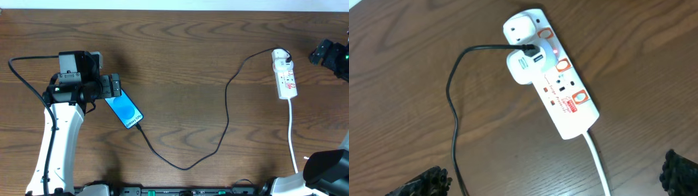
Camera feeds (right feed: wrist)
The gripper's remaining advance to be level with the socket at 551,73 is two hundred thirty-eight millimetres.
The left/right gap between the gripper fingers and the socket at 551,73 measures seven millimetres right.
